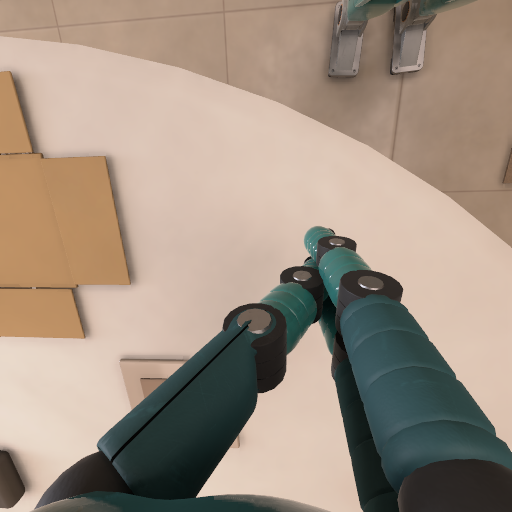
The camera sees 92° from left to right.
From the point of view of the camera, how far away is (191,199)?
219 millimetres

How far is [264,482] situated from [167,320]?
264 mm

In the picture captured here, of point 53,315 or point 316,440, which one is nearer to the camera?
point 53,315

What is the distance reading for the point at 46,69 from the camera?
0.196m

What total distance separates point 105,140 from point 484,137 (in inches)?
46.86

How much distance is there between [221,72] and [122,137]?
2.828ft

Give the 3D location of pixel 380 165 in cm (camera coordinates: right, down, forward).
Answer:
(10.3, -7.5, 20.2)

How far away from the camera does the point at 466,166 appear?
0.898m

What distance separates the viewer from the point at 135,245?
236 millimetres

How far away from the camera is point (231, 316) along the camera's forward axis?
0.259 feet

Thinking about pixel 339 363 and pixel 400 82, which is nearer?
pixel 339 363

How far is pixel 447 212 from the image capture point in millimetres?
208

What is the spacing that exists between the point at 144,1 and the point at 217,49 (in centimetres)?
28.1

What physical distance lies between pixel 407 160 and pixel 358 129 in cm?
21.8

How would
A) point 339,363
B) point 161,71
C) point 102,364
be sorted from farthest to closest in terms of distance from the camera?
point 102,364 → point 161,71 → point 339,363

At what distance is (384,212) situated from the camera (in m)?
0.209

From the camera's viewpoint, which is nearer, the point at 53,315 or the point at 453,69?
the point at 53,315

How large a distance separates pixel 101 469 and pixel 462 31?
1.263 metres

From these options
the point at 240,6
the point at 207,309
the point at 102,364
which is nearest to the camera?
the point at 207,309

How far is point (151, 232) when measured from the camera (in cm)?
23.1

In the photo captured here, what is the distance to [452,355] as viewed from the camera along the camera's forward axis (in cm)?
24.6

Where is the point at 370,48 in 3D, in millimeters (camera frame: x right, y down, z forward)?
(382, -692, 815)

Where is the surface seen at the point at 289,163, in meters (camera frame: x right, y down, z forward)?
(0.028, -0.077, 0.203)
